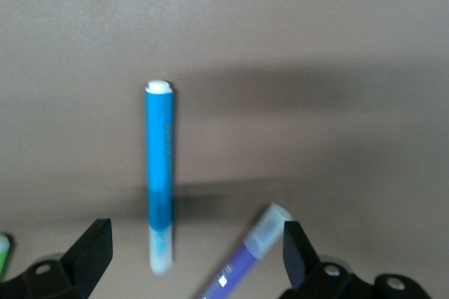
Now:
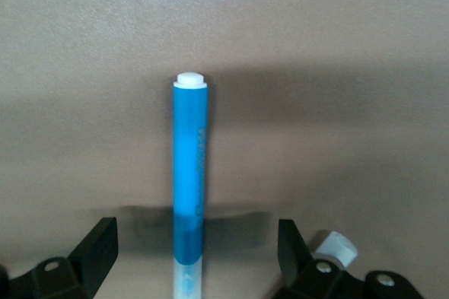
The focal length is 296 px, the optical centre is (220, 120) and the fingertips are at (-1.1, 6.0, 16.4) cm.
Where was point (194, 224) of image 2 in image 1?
[164, 199]
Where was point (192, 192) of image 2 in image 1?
[162, 175]
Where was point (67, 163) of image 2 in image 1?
[62, 151]
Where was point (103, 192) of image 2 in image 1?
[92, 174]
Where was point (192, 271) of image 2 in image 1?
[164, 236]
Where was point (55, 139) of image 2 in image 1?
[53, 132]
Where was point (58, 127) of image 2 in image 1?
[55, 122]
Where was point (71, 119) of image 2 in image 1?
[66, 116]
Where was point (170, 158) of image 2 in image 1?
[145, 148]
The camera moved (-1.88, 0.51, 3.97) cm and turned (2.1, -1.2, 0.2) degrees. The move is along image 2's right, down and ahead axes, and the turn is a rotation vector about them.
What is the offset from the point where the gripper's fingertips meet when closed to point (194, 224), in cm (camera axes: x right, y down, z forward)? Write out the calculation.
Same point in image 1: (164, 199)
Lens distortion: small
Corrected for the turn = (164, 199) rotated by (-2.1, 1.2, -0.2) degrees = (170, 211)
Shift in x = 170 - 194 = -24 px
Pixels from centre = 170 - 220 = -50 px
Depth = (focal length * move right - pixels from centre * move ahead) / shift = (296 * (-1.88) - (-50) * 3.97) / (-24) = (-556.48 - (-198.5)) / (-24) = -357.98 / (-24) = 14.9 cm
Right of the camera = (x - centre x) * depth / focal length = (194 - 220) * 14.9 / 296 = -1.3 cm
Down from the camera = (y - centre y) * depth / focal length = (224 - 120) * 14.9 / 296 = 5.2 cm
Offset = (right, down, depth) - fingertips = (-1.3, 5.2, 14.9) - (-1.1, 6.0, 16.4) = (-0.2, -0.8, -1.5) cm
Would the fingertips close on that exact spot? yes
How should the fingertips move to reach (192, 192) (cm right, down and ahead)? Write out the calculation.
Same point in image 1: (162, 175)
Lens distortion: small
Corrected for the turn = (162, 175) rotated by (-2.1, 1.2, -0.2) degrees = (168, 186)
Shift in x = 168 - 192 = -24 px
Pixels from centre = 168 - 220 = -52 px
Depth = (focal length * move right - pixels from centre * move ahead) / shift = (296 * (-1.88) - (-52) * 3.97) / (-24) = (-556.48 - (-206.44)) / (-24) = -350.04 / (-24) = 14.6 cm
Right of the camera = (x - centre x) * depth / focal length = (192 - 220) * 14.6 / 296 = -1.4 cm
Down from the camera = (y - centre y) * depth / focal length = (192 - 120) * 14.6 / 296 = 3.6 cm
Offset = (right, down, depth) - fingertips = (-1.4, 3.6, 14.6) - (-1.1, 6.0, 16.4) = (-0.3, -2.4, -1.8) cm
Would the fingertips close on that exact spot? no
